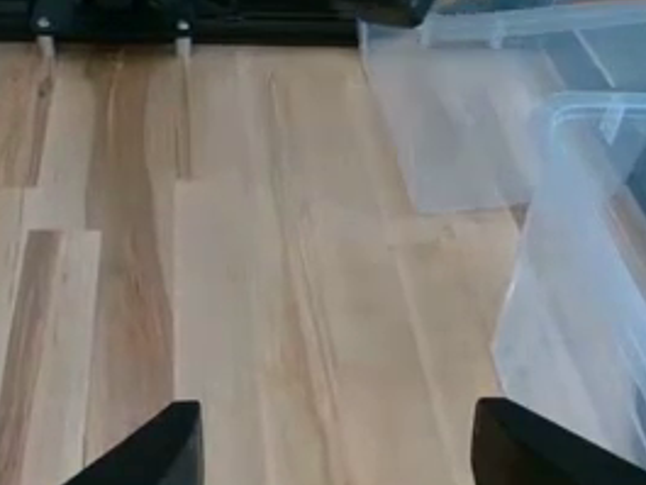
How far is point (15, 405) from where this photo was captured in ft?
1.266

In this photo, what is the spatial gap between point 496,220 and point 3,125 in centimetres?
34.7

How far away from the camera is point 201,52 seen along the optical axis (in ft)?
2.140

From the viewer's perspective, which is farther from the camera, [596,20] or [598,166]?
[596,20]

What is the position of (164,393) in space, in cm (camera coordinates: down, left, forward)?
(7.9, 8.3, 40.4)

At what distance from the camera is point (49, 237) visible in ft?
1.561

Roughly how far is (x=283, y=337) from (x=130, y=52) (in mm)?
315

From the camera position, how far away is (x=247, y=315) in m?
0.450

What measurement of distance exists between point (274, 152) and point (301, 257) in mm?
106

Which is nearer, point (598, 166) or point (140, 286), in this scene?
point (598, 166)

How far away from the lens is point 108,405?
1.291 feet

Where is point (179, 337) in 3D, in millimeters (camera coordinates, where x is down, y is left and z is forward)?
(53, 80, 432)

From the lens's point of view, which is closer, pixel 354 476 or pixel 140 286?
pixel 354 476

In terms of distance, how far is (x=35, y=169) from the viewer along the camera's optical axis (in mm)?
520

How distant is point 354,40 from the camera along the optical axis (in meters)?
0.682

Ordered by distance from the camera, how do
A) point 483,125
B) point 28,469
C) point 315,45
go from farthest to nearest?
1. point 315,45
2. point 483,125
3. point 28,469

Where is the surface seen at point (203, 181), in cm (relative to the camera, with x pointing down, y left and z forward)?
(-4.0, 8.1, 53.3)

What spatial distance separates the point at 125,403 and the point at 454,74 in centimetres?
25.6

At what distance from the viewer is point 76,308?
43.8cm

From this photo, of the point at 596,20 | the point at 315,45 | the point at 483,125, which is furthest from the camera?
the point at 315,45

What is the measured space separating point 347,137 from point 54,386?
11.32 inches

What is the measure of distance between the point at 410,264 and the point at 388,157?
0.354ft

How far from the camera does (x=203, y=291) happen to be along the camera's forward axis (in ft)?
1.509
